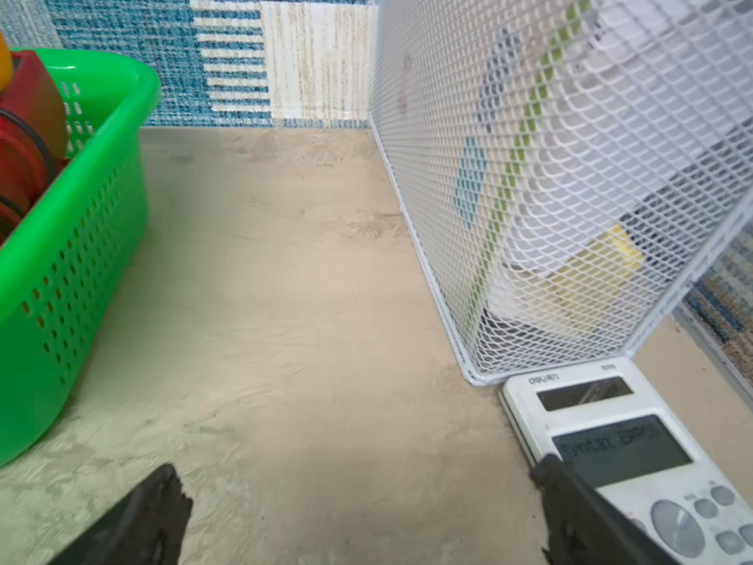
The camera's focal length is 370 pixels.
How far must I translate sideways so my jaws align with the white calculator? (Unit: cm)
=> About 11.2 cm right.
Forward gap along the approach axis between gripper tips and the white calculator? (Unit: cm)
=> About 7.5 cm along the axis.
